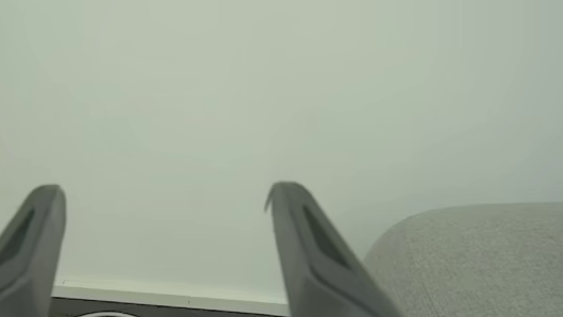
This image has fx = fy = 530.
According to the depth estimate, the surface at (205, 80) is 61.4 cm from the camera.
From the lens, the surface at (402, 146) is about 65.7 cm away.
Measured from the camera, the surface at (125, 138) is 64.3 cm away.
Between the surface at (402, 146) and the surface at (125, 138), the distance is 32.9 cm.
